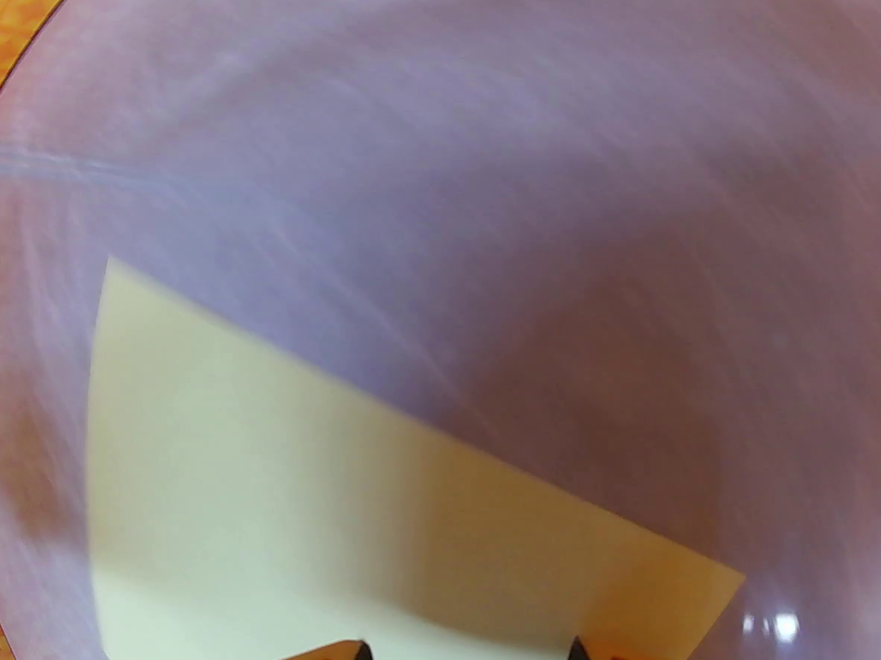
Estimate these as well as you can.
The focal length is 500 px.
Q1. Fingertips to the yellow paper near (x=272, y=512): how far? Report lengths in cm. A rough figure will do.
A1. Measured from the fingertips, the yellow paper near (x=272, y=512) is 6 centimeters away.

